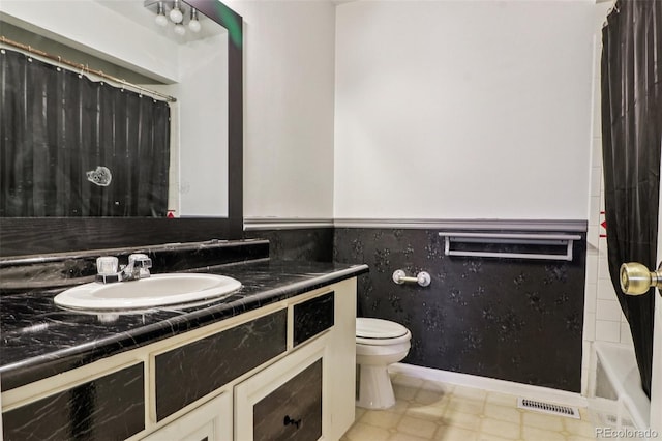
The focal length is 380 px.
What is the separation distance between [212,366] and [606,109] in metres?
1.87

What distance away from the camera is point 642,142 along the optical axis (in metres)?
1.22

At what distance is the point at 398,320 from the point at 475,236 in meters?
0.70

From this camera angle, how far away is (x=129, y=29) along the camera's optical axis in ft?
4.48

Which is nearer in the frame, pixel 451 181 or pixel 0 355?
pixel 0 355

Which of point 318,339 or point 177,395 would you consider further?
point 318,339

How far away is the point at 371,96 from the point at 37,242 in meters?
1.94

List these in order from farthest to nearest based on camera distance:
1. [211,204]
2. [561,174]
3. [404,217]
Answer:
[404,217] → [561,174] → [211,204]

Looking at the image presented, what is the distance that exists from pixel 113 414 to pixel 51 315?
0.93 feet

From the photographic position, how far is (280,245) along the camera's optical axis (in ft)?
6.73

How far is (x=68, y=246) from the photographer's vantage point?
1137 millimetres

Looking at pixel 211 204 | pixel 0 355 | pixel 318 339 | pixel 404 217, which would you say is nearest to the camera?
pixel 0 355

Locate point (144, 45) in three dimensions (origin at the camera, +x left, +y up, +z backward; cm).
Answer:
(69, 65, -142)

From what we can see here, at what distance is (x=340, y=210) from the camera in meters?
2.55

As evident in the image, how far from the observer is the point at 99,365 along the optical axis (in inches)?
25.8

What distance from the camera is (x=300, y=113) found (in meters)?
2.21

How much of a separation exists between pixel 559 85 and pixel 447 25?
71cm

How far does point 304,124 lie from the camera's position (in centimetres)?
224

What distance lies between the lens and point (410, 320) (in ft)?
7.73

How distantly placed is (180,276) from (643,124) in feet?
5.15

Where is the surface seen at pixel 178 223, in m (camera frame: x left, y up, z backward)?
(0.61, -0.01, -1.52)

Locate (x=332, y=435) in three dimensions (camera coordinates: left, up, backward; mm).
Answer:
(-6, -829, -1478)

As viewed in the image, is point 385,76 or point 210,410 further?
point 385,76
